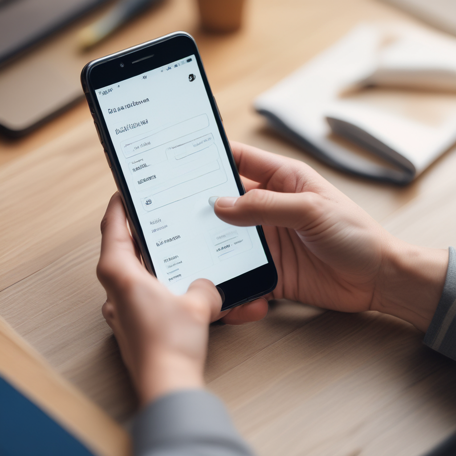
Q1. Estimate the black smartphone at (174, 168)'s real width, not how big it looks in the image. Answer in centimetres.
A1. 5.7cm

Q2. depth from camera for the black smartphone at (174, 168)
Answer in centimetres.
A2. 32.4cm

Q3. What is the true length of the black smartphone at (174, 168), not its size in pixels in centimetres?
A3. 13.4cm

